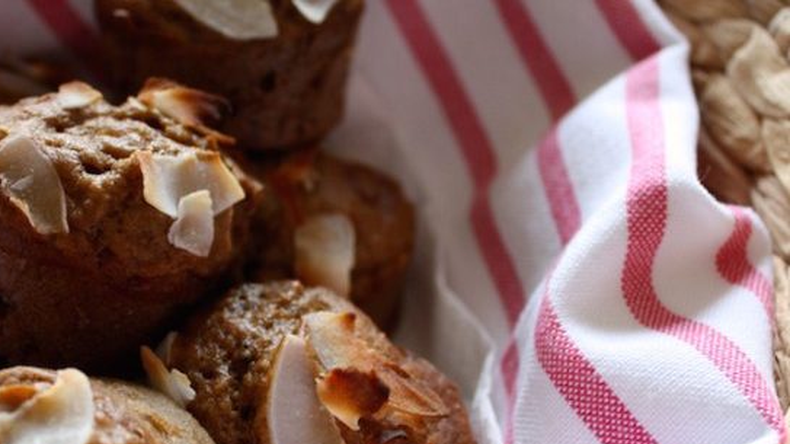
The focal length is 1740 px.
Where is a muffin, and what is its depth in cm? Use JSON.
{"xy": [335, 230], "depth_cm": 39.1}
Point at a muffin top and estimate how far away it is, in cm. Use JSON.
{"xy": [96, 181], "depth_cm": 32.0}
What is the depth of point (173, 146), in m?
0.33
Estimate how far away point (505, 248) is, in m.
0.41
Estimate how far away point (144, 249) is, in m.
0.33
